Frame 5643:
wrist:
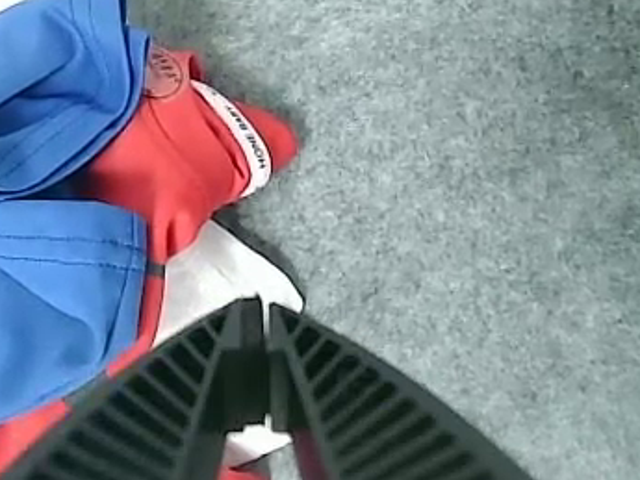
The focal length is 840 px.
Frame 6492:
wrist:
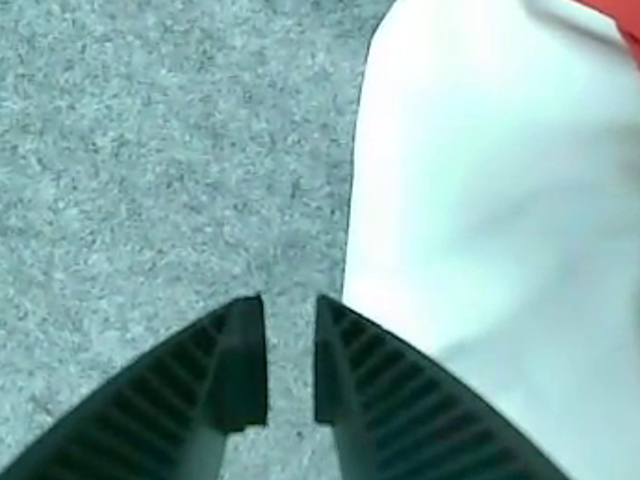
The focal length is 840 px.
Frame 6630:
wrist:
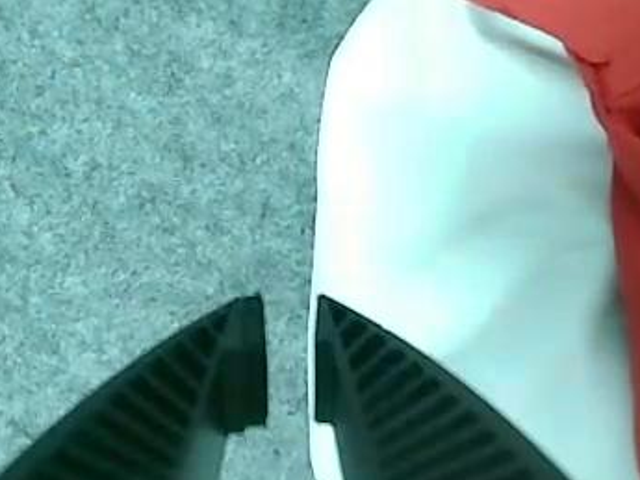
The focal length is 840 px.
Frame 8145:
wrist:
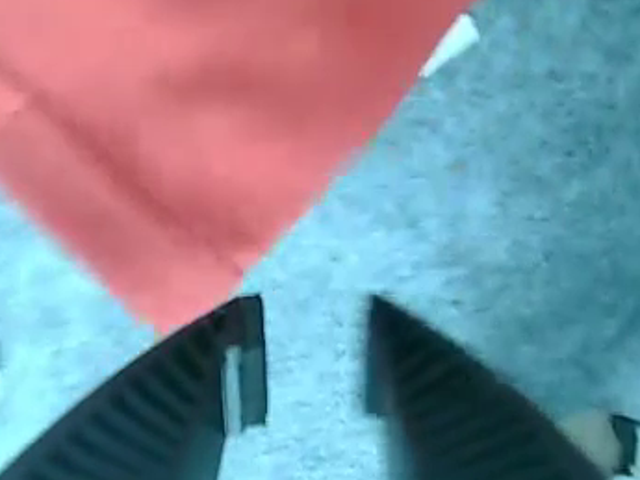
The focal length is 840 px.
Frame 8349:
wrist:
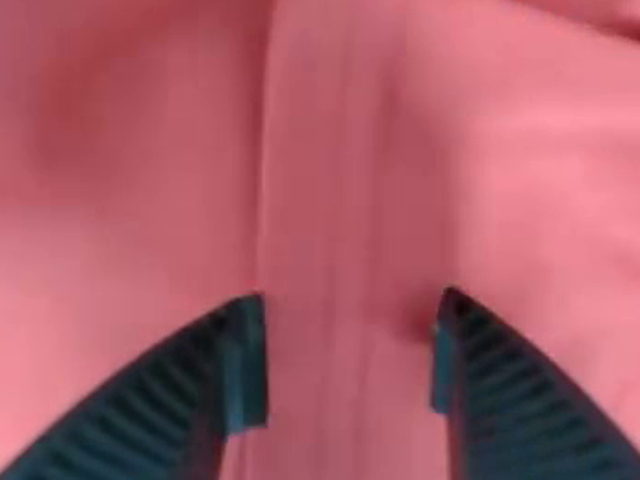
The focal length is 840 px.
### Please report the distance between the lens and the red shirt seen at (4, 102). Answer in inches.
5.0 inches

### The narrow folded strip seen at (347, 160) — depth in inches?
4.9 inches

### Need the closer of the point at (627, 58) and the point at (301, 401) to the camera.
the point at (627, 58)

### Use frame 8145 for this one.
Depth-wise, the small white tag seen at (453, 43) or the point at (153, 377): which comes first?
the point at (153, 377)

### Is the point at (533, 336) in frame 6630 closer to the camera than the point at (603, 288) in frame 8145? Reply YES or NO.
YES

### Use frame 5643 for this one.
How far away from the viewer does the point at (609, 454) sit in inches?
11.1 inches

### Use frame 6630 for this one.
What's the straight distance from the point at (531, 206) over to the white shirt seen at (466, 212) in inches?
0.5 inches

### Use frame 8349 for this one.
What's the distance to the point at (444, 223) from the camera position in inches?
5.0 inches

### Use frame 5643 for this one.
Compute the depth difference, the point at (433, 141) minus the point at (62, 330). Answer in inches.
2.1 inches

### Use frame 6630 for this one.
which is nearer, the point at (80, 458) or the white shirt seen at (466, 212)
the point at (80, 458)

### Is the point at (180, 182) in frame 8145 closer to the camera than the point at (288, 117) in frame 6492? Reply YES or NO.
YES

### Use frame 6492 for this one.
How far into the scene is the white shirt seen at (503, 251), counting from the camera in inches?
6.5 inches

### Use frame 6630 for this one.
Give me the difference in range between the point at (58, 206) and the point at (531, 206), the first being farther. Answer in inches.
2.8 inches

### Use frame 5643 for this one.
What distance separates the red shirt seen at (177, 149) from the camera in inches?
10.6 inches

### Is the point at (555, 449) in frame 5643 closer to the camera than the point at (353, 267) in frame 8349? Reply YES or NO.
NO

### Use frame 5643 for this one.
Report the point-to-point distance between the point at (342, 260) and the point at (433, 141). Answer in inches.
2.2 inches

